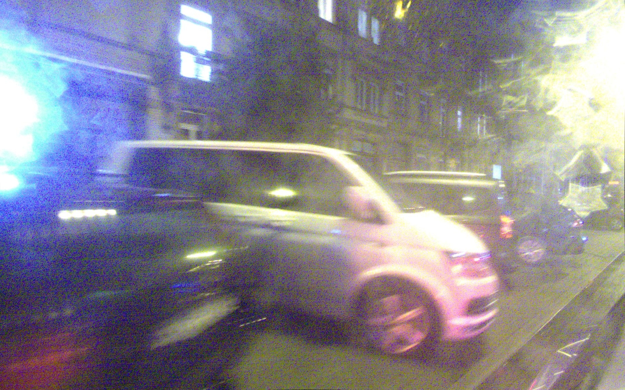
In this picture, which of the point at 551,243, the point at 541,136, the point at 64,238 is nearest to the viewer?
the point at 64,238

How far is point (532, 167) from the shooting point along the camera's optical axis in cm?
3543

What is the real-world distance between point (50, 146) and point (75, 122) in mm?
944

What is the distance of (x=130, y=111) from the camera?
10.2m

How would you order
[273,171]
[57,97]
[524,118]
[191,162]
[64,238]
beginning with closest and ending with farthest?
[64,238] → [273,171] → [191,162] → [57,97] → [524,118]

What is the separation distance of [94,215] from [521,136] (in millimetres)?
40116

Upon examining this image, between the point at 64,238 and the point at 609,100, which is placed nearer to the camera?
the point at 64,238

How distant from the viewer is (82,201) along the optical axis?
1.40 meters

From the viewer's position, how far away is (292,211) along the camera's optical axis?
10.6 feet

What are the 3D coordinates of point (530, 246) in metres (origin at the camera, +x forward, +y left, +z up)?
(6.61, -4.54, -1.09)

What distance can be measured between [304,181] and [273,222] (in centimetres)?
57

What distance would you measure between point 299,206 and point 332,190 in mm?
359

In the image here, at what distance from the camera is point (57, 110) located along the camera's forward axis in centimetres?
880

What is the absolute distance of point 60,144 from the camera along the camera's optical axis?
29.0 feet

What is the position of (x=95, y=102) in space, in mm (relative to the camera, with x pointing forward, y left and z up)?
(9625, 6334, 2552)

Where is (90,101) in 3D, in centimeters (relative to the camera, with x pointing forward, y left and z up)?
(951, 643, 255)

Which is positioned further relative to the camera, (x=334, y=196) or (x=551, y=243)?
(x=551, y=243)

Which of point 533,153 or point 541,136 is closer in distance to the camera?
point 533,153

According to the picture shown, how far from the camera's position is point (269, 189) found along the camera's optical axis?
3293 millimetres

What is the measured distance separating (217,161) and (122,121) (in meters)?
8.28

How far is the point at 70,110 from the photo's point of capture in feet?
29.4

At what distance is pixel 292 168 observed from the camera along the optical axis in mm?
3490

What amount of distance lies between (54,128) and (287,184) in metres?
8.57
